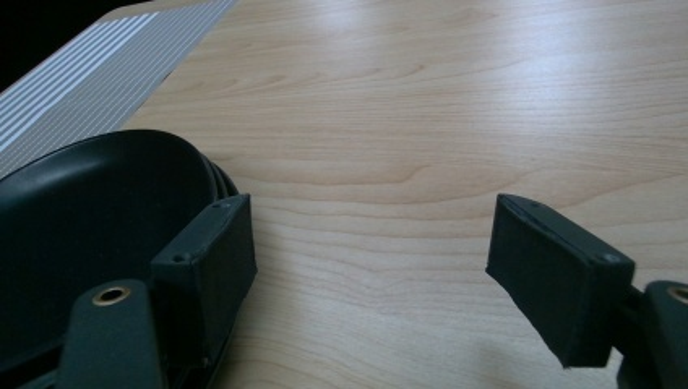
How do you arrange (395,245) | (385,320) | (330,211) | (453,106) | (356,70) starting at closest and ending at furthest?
(385,320) < (395,245) < (330,211) < (453,106) < (356,70)

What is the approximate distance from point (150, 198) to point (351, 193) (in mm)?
123

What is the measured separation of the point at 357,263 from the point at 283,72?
0.203 meters

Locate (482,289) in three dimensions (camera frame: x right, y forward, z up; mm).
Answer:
(58, 145, -39)

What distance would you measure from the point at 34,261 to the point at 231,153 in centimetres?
13.2

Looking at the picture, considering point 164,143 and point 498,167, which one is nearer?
point 498,167

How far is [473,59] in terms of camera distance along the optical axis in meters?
0.242

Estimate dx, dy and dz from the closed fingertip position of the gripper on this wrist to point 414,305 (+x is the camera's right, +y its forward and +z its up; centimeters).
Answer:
(2.1, 3.7, -4.1)

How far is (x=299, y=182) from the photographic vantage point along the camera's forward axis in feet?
0.703

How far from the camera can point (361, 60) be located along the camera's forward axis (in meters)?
0.281

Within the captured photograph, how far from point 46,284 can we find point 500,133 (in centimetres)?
27.1

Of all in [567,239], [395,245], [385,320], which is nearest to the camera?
[567,239]

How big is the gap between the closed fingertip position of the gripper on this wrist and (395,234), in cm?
6.4

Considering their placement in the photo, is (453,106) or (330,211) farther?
(453,106)

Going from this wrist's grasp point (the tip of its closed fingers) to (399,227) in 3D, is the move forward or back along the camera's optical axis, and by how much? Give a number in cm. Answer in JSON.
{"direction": "forward", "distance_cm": 6.2}

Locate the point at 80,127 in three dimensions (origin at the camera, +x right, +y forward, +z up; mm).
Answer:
(-262, 349, 67)

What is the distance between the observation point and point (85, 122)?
35.3cm

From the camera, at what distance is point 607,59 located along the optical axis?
20.7 cm

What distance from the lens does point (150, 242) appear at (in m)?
0.201

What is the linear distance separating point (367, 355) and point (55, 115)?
1.427 feet

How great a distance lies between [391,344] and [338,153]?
0.392 feet

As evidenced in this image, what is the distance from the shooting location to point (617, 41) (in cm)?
21.4

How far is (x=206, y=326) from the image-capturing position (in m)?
0.071

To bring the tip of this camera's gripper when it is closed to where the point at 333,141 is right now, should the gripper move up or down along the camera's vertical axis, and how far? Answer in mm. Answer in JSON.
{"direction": "up", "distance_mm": 40}

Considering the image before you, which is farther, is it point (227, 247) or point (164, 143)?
point (164, 143)

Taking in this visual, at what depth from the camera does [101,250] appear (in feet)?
0.673

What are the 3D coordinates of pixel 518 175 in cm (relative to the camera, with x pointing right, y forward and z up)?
(8.7, 17.4, 0.9)
